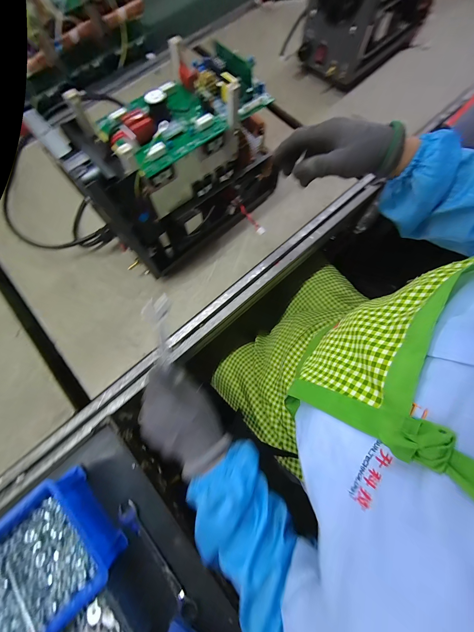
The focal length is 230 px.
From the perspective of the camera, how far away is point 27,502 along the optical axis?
315 millimetres

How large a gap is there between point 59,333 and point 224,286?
1.068ft

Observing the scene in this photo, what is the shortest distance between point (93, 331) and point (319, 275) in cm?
51.8

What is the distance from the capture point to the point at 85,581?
0.31 m

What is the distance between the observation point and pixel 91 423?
40.0 centimetres

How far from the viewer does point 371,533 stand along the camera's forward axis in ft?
0.48

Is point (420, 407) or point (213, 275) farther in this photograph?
point (213, 275)

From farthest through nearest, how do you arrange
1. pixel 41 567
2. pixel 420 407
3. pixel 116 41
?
pixel 116 41, pixel 41 567, pixel 420 407

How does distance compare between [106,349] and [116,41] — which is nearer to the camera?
[106,349]

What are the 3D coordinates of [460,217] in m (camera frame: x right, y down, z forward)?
(0.303, -0.133, 0.316)

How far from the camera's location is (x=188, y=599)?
12.81 inches

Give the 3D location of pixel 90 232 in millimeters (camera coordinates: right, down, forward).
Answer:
(-285, -162, 453)

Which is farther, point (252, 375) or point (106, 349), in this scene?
point (252, 375)

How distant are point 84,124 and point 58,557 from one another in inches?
23.16

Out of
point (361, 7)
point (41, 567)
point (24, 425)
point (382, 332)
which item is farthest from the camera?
point (361, 7)

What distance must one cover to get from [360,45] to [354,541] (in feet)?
2.85

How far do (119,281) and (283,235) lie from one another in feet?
1.14

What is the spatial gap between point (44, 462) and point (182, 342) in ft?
0.97

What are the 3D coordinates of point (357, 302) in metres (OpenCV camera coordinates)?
(0.279, -0.030, 0.537)

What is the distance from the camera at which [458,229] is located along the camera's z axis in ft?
1.07

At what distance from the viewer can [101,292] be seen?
462 mm

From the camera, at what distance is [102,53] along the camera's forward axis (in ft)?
1.94

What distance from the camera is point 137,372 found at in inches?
16.58
